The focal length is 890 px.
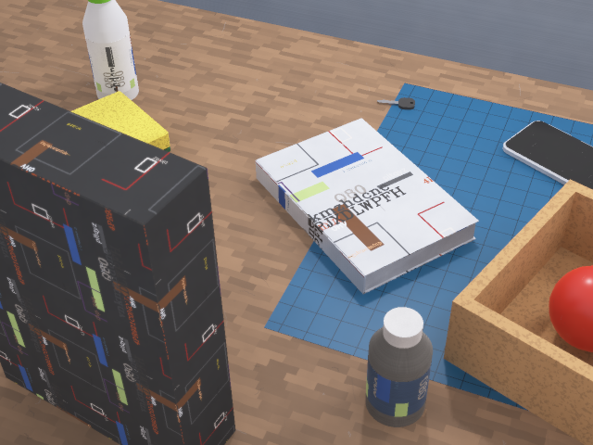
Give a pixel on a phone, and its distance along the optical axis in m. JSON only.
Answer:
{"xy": [574, 161], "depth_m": 0.955}

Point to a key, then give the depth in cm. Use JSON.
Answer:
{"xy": [400, 103], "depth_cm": 104.6}

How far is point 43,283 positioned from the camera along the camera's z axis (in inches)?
24.15

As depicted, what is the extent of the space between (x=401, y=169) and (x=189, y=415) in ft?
1.289

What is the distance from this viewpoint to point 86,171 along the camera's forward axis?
1.743 ft

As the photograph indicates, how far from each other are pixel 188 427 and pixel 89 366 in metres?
0.086

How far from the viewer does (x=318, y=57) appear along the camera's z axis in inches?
44.38

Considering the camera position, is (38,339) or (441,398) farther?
(441,398)

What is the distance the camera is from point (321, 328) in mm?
801

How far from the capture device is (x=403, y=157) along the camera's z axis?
3.079ft

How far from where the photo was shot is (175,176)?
1.729 feet

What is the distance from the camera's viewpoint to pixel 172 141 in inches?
39.59

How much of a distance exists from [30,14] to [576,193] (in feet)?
2.566

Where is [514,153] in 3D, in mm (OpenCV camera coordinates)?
(240, -76, 969)

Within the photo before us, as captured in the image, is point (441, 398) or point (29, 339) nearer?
point (29, 339)

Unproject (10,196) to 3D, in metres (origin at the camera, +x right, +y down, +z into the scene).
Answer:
(-0.180, -0.017, 0.563)

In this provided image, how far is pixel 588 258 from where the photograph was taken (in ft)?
2.795

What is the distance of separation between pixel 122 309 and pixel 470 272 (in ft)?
1.291

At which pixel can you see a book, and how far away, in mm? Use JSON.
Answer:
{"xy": [365, 204], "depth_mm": 885}
